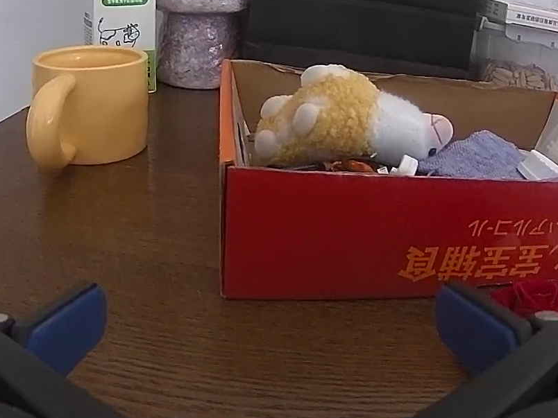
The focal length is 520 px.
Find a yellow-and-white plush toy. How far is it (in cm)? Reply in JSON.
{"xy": [338, 116], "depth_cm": 31.6}
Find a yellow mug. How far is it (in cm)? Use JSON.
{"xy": [87, 113], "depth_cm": 36.2}
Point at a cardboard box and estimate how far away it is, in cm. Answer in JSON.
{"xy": [300, 235], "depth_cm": 22.9}
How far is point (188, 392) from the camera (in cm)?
18.7
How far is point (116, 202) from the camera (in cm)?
33.1
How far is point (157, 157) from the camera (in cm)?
40.7
